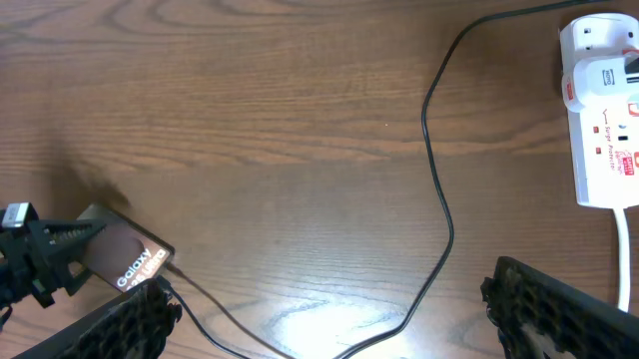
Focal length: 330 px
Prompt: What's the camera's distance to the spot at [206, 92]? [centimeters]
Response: ~47.5 centimetres

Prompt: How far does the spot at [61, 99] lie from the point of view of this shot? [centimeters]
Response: ~53.6 centimetres

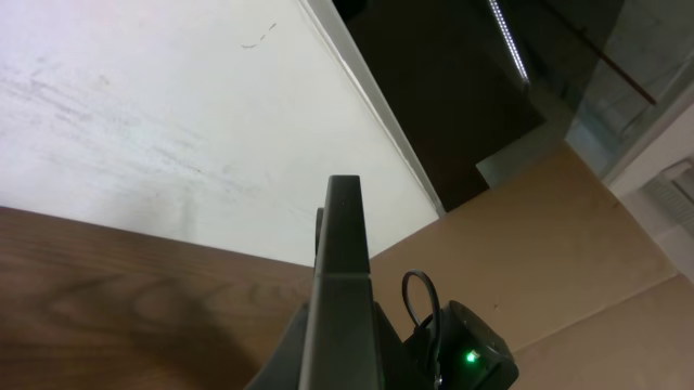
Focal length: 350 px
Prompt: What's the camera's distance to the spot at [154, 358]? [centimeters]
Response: ~40.3 centimetres

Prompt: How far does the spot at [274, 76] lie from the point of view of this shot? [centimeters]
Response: ~36.6 centimetres

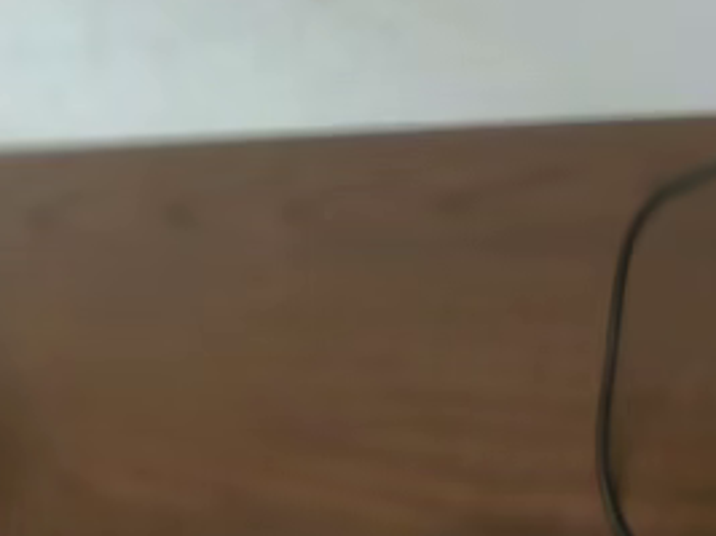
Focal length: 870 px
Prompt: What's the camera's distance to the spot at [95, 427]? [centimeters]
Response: ~47.2 centimetres

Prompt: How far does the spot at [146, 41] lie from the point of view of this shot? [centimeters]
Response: ~66.8 centimetres

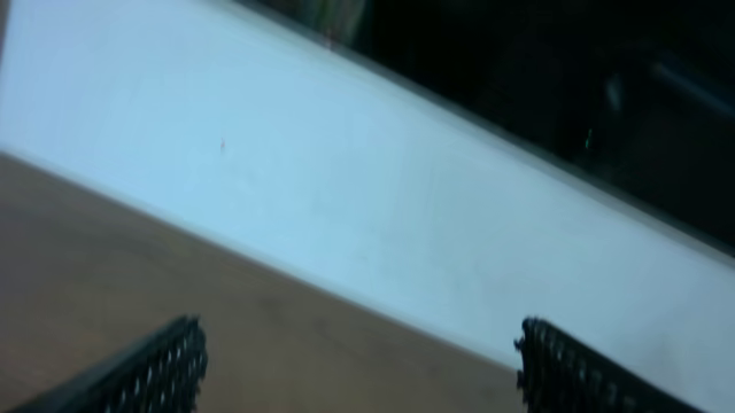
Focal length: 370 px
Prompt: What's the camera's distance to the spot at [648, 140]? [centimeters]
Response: ~68.3 centimetres

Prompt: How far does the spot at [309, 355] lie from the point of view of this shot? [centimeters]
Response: ~50.3 centimetres

